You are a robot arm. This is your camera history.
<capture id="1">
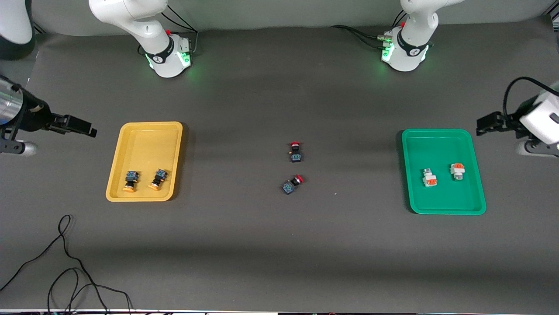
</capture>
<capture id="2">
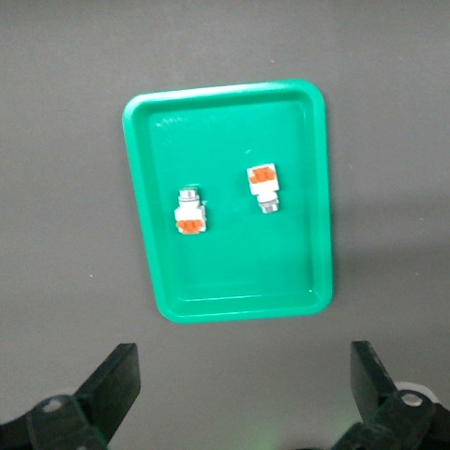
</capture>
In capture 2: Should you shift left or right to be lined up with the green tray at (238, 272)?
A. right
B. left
B
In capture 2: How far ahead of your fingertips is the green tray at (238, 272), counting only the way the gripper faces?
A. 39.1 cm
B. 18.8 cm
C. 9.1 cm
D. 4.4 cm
A
